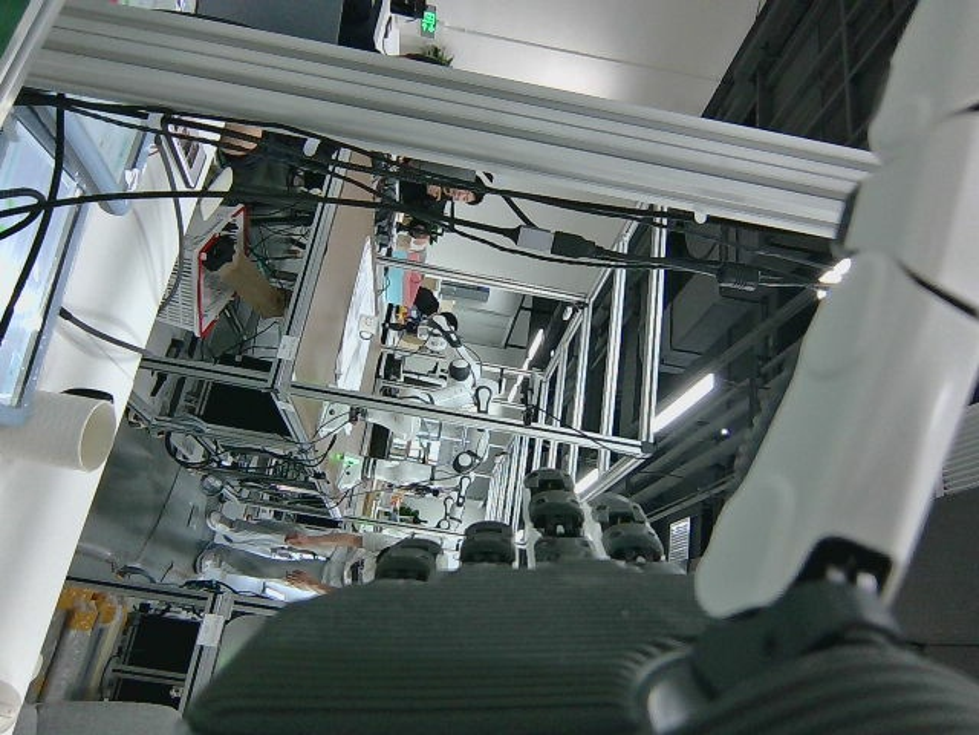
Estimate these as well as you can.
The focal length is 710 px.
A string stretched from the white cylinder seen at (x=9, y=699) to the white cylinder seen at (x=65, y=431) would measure 0.361 m.
